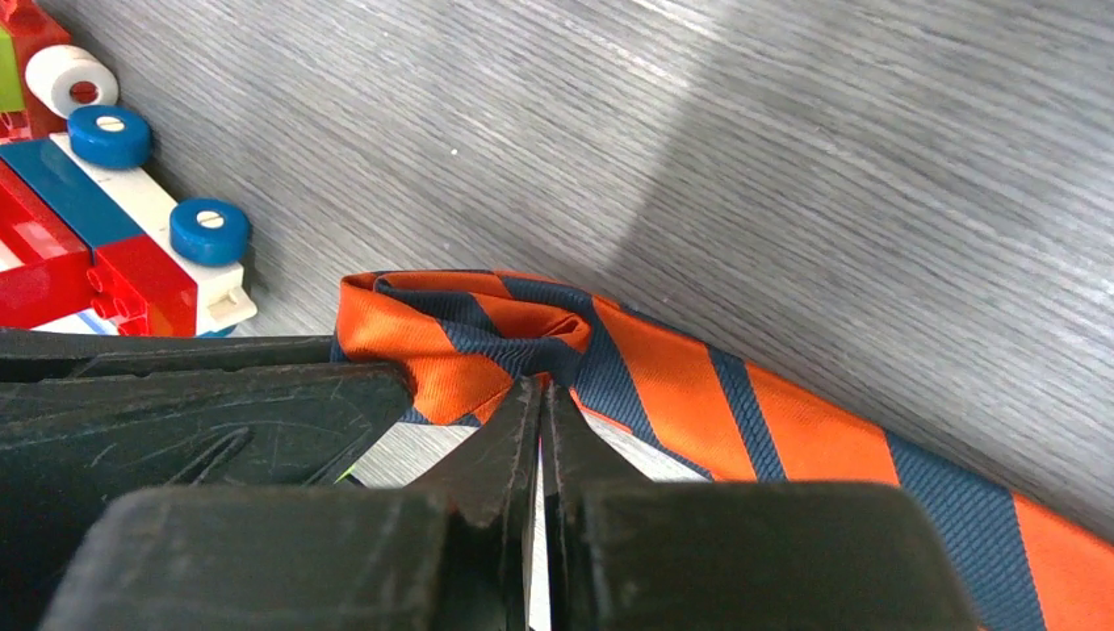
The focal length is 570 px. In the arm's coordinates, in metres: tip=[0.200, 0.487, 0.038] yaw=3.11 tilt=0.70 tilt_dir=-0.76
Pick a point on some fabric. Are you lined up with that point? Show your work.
Fabric: at (477, 329)
Spot straight below the gripper: (583, 354)
Gap right in the image ≈ -0.010 m
Gap up in the image ≈ 0.021 m
Image right, in the arm's axes = (cos(yaw), sin(yaw)) = (cos(3.11), sin(3.11)) = (-1.000, 0.032)
Image up, in the arm's axes = (-sin(yaw), cos(yaw)) = (-0.032, -1.000)
Move = gap right × image right + gap up × image up = -0.010 × (-1.000, 0.032) + 0.021 × (-0.032, -1.000) = (0.009, -0.021) m
Target = tip + move = (0.200, 0.487) + (0.009, -0.021) = (0.209, 0.466) m
Distance to move = √(0.009² + (-0.021)²) = 0.023 m
Lined up (within 0.02 m)? 0.023 ≥ 0.02, so no
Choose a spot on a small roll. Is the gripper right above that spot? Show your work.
Small roll: at (63, 66)
Spot straight below the gripper: (583, 354)
Gap right in the image ≈ -0.221 m
Gap up in the image ≈ 0.078 m
Image right, in the arm's axes = (cos(yaw), sin(yaw)) = (cos(3.11), sin(3.11)) = (-1.000, 0.032)
Image up, in the arm's axes = (-sin(yaw), cos(yaw)) = (-0.032, -1.000)
Move = gap right × image right + gap up × image up = -0.221 × (-1.000, 0.032) + 0.078 × (-0.032, -1.000) = (0.219, -0.085) m
Target = tip + move = (0.200, 0.487) + (0.219, -0.085) = (0.419, 0.402) m
Distance to move = √(0.219² + (-0.085)²) = 0.235 m
Lined up (within 0.02 m)? 0.235 ≥ 0.02, so no
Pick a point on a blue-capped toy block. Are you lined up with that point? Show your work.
Blue-capped toy block: at (40, 163)
Spot straight below the gripper: (583, 354)
Gap right in the image ≈ -0.221 m
Gap up in the image ≈ 0.043 m
Image right, in the arm's axes = (cos(yaw), sin(yaw)) = (cos(3.11), sin(3.11)) = (-1.000, 0.032)
Image up, in the arm's axes = (-sin(yaw), cos(yaw)) = (-0.032, -1.000)
Move = gap right × image right + gap up × image up = -0.221 × (-1.000, 0.032) + 0.043 × (-0.032, -1.000) = (0.220, -0.050) m
Target = tip + move = (0.200, 0.487) + (0.220, -0.050) = (0.420, 0.437) m
Distance to move = √(0.220² + (-0.050)²) = 0.226 m
Lined up (within 0.02 m)? 0.226 ≥ 0.02, so no
